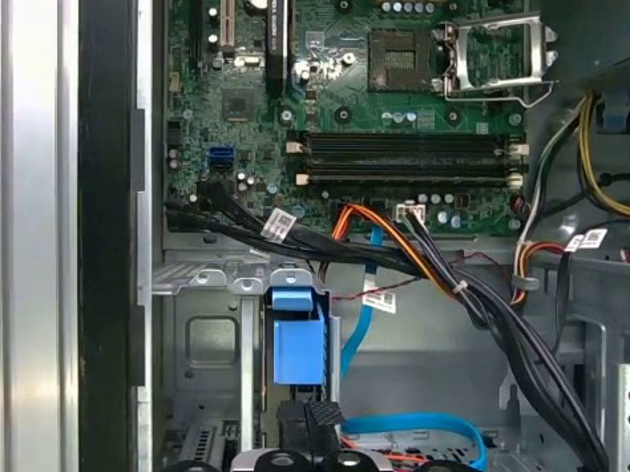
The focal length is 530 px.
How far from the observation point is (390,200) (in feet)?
1.17

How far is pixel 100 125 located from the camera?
0.626ft

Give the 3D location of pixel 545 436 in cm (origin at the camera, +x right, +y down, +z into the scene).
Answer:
(14.9, 13.0, 35.4)

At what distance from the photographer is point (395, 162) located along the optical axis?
1.165 ft

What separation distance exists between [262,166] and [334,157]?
4.8cm

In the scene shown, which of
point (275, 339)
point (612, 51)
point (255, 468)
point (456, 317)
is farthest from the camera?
point (456, 317)

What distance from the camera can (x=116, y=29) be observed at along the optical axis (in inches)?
7.50

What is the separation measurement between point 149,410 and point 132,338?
0.098ft

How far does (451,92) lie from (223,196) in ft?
0.56

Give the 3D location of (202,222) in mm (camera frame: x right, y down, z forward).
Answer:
(-67, -8, 311)

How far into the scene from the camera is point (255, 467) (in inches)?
4.85

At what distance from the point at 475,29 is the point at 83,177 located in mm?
288

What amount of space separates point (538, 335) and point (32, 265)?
329 mm

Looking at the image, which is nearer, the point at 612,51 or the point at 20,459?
the point at 612,51

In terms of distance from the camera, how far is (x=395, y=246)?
0.33 m

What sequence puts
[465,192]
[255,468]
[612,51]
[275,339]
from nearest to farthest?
[255,468], [275,339], [612,51], [465,192]

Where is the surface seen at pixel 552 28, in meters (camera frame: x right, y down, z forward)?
(0.153, -0.135, 0.348)

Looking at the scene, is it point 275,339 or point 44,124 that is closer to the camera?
point 275,339

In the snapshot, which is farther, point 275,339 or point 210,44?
point 210,44

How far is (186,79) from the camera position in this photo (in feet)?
1.13

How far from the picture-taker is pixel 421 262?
31.2 cm

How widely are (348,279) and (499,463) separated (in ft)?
0.52

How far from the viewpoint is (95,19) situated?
0.621 feet
